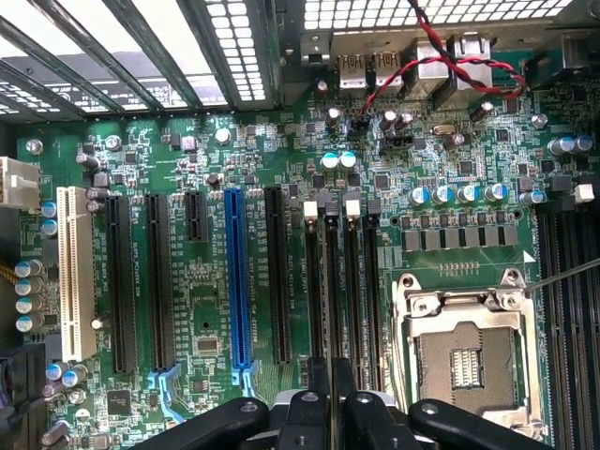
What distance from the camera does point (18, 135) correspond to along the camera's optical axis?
19.4 cm

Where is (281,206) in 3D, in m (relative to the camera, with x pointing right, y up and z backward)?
(-0.009, 0.012, -0.188)

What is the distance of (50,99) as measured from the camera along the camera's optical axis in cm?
16.9

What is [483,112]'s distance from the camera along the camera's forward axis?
0.614ft

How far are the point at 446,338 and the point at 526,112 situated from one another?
0.13 meters

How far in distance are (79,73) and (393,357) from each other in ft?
0.64

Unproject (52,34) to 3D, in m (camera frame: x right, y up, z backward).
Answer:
(-0.082, 0.065, -0.121)

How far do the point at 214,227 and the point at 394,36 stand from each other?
0.13 m

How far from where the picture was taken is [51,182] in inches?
7.61

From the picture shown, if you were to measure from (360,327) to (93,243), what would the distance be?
0.478 feet

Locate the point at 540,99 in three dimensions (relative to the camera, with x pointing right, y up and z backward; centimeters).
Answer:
(13.1, 7.0, -19.8)

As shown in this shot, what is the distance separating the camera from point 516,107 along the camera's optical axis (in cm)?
19.6

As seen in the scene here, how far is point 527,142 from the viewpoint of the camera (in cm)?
19.7

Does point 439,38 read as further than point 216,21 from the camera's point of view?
Yes

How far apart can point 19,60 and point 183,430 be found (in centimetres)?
14.3

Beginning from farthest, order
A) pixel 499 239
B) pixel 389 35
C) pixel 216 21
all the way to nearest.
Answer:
1. pixel 499 239
2. pixel 389 35
3. pixel 216 21

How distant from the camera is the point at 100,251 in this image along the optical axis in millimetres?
192

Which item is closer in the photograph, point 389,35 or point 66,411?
point 389,35

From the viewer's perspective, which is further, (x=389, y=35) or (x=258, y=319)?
(x=258, y=319)

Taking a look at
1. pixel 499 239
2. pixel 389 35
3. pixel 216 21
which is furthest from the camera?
pixel 499 239

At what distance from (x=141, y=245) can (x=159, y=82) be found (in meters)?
0.08

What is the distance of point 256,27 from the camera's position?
0.12 meters

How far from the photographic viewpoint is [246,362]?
0.18 meters
